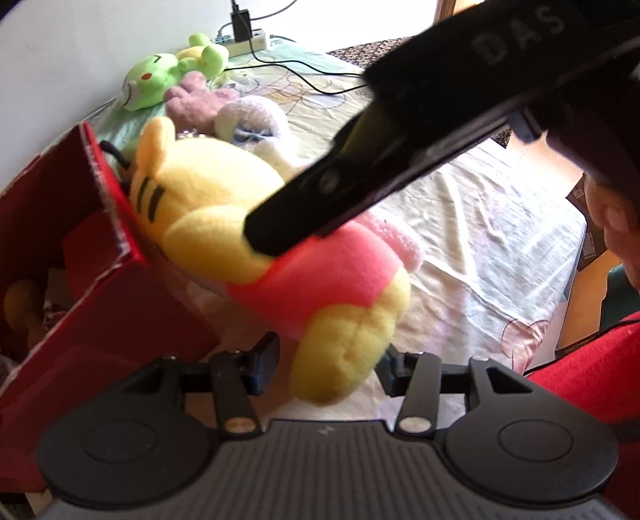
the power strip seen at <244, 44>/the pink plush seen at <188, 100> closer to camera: pink plush
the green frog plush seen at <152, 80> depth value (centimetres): 31.1
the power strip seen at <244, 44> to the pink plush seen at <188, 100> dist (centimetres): 30.4
